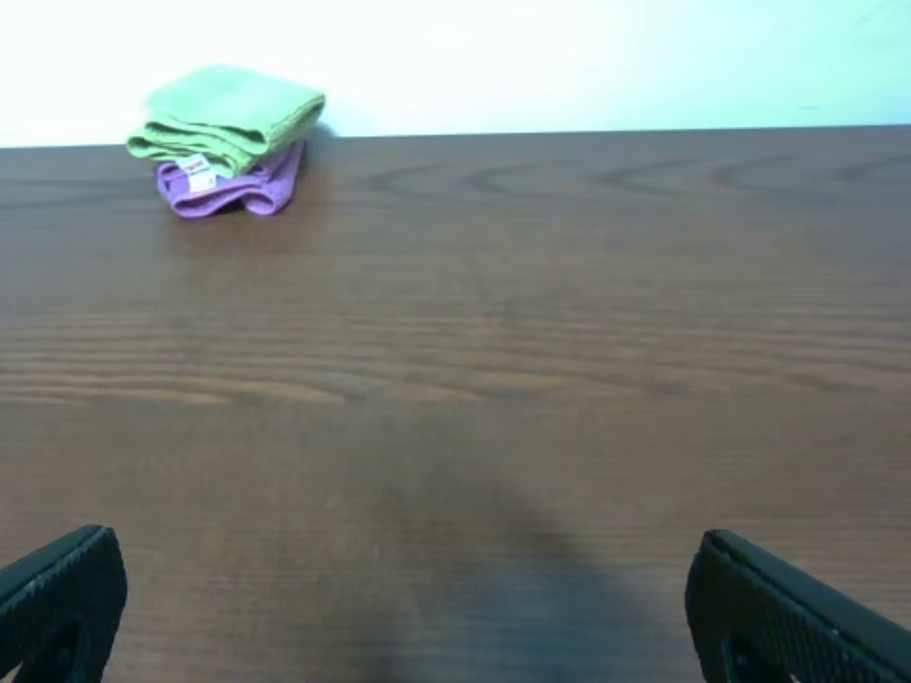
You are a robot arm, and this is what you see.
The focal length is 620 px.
[request] Homework: in the wrist camera image, how far above or below the gripper axis is the green cloth @ [230, 114]? In centimeters, please.
[reply] Up: 2.2 cm.
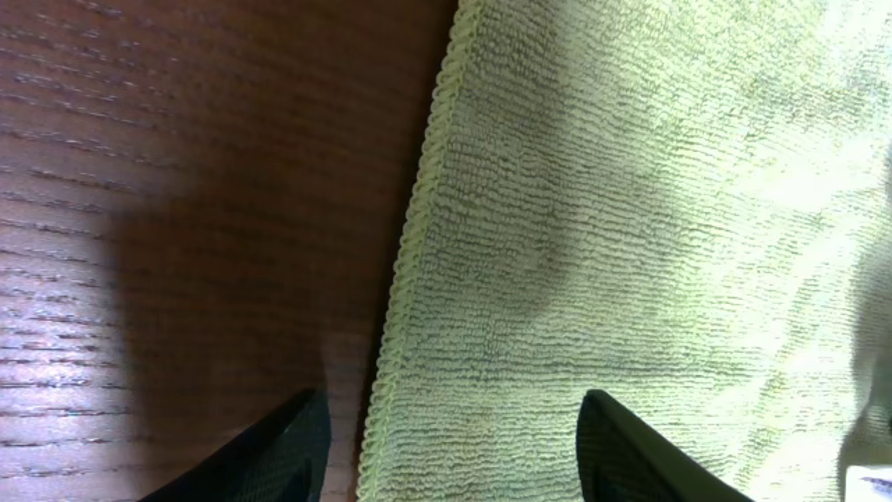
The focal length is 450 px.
[request] Homework: in the wrist camera image, how far above or below the gripper axis is the green cloth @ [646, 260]? In centimeters, please.
[reply] Up: 1.0 cm.
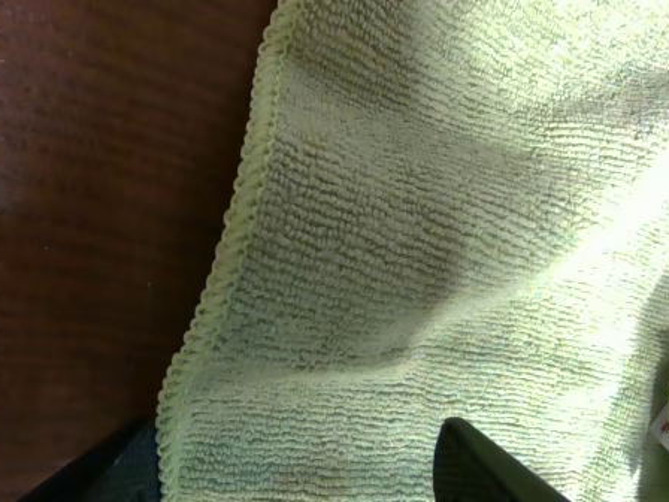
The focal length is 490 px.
[request] Homework: in the wrist camera image, how far above or below the gripper axis is the green cloth @ [498, 215]? In centimeters, please.
[reply] Up: 3.0 cm.
